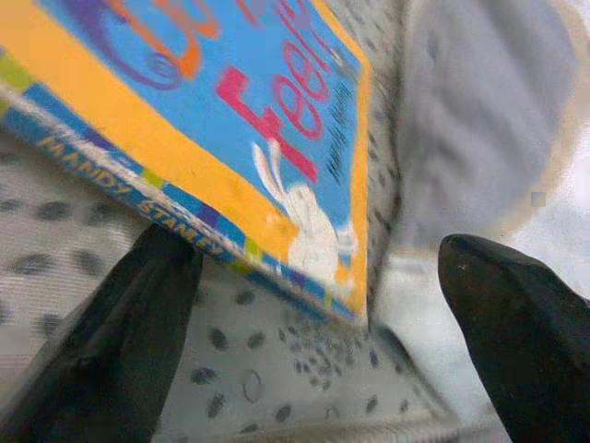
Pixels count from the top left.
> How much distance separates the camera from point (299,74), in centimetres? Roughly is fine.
15cm
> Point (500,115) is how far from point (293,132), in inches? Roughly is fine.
4in
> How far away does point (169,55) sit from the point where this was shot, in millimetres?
96mm
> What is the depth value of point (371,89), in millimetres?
207mm
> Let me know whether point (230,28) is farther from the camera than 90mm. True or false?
true
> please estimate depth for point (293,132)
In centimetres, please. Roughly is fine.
14cm
